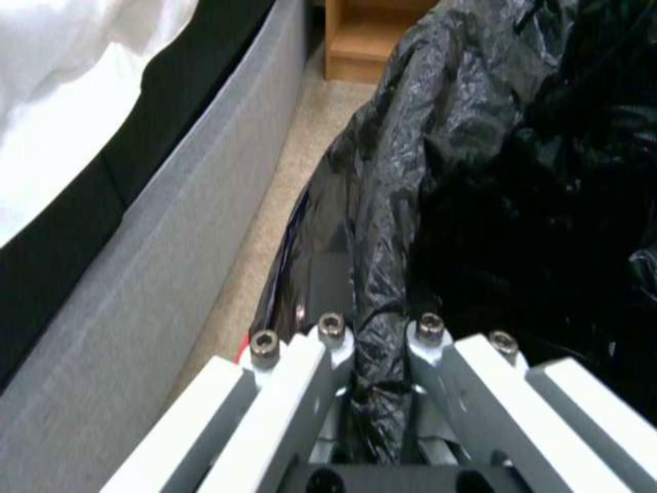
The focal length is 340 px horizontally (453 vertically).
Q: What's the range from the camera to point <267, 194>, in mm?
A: 688
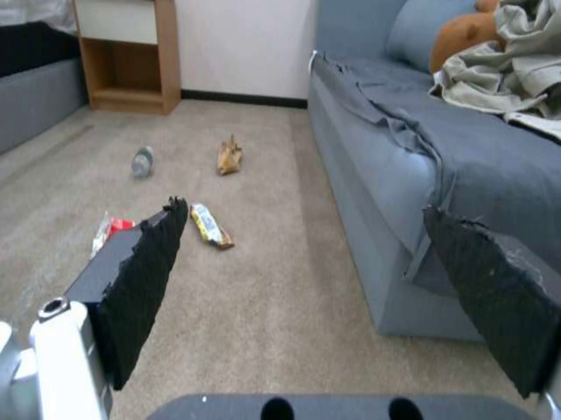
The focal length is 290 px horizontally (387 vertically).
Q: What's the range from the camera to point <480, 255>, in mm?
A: 90
